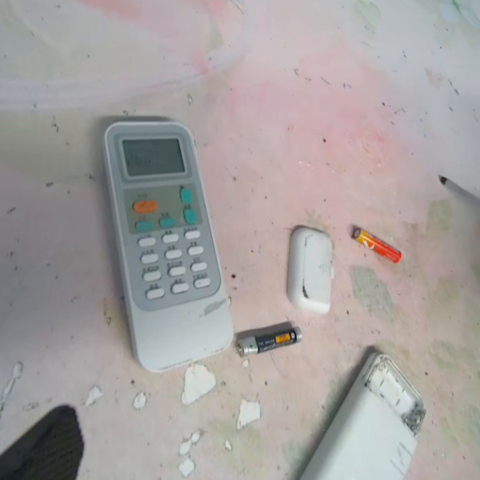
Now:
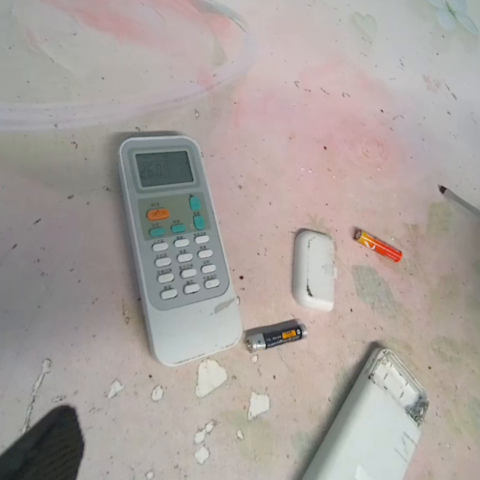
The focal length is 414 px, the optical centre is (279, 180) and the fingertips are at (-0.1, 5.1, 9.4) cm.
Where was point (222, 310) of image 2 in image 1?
[212, 311]
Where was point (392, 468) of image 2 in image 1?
out of view
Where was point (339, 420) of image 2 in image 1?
[333, 428]
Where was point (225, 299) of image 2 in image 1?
[216, 299]
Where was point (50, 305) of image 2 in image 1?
[24, 303]
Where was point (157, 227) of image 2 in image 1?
[144, 220]
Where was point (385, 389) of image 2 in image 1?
[381, 396]
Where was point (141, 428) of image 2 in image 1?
[121, 439]
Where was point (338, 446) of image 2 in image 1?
[332, 456]
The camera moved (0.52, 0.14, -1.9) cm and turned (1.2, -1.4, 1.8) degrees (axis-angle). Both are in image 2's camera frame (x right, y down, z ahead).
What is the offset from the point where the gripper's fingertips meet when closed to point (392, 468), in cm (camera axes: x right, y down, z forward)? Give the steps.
Match in image 1: out of view, so can't triangulate
Depth ~ 27.1 cm
Right of the camera ~ 7.5 cm
Down from the camera ~ 17.5 cm
Offset = (right, down, depth) - fingertips = (7.5, 17.5, 27.1) - (-0.1, 5.1, 9.4) = (7.6, 12.4, 17.7) cm
Would the fingertips close on that exact spot? no
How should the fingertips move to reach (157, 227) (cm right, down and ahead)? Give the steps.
Match in image 1: (144, 220)
Lens distortion: small
Corrected for the turn = (144, 220) rotated by (-1.2, 1.4, -1.8) degrees = (156, 232)
Parallax in y = 232 - 227 = 5 px, too small to triangulate
Depth ~ 25.7 cm
Right of the camera ~ -7.5 cm
Down from the camera ~ 2.7 cm
Offset = (right, down, depth) - fingertips = (-7.5, 2.7, 25.7) - (-0.1, 5.1, 9.4) = (-7.4, -2.4, 16.3) cm
Would the fingertips close on that exact spot? no
